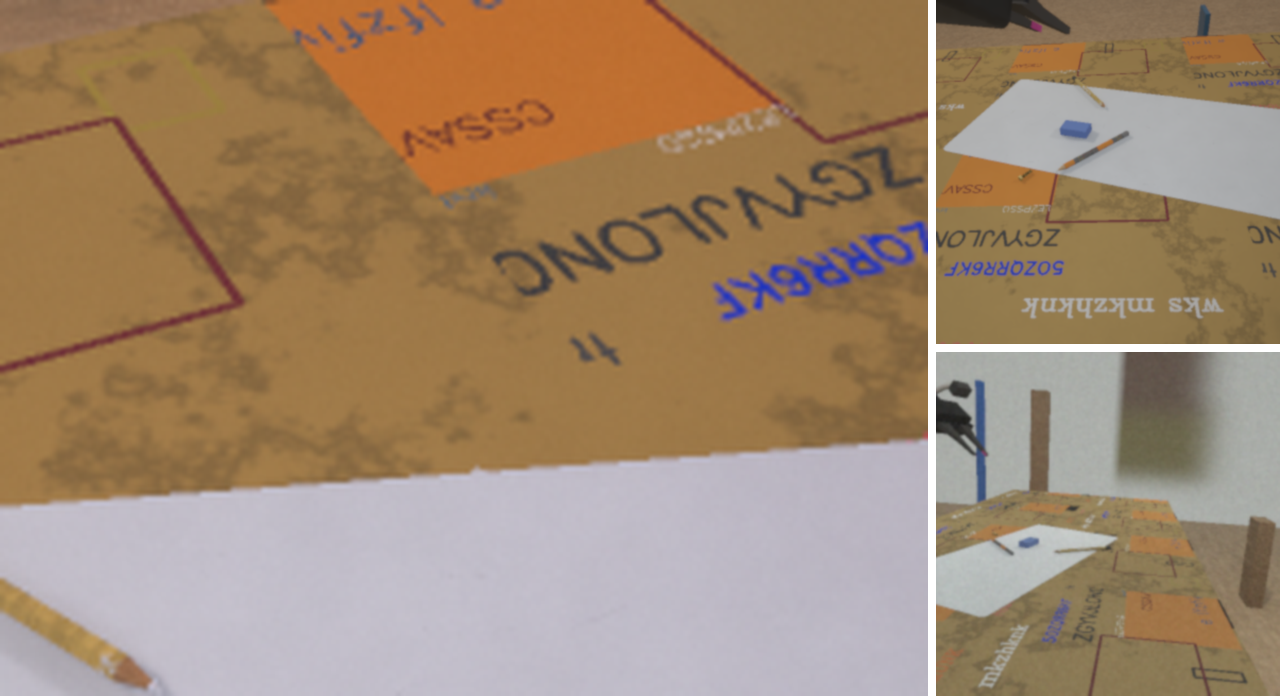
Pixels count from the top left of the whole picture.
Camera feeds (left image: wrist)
**Question:** depth of the spot at pixel 425,655
**Answer:** 0.417 m.

**Question:** In this photo, does the spot at pixel 650,558 lie less than 0.9 m from the point the shot was taken from?
**Answer:** Yes.

**Question:** Compared with the spot at pixel 46,54, is the spot at pixel 202,655 closer to the camera?
**Answer:** Yes.

**Question:** Looking at this photo, what's the depth of the spot at pixel 298,163?
**Answer:** 0.586 m.

**Question:** For this image, determine the depth of the spot at pixel 599,455.
**Answer:** 0.482 m.

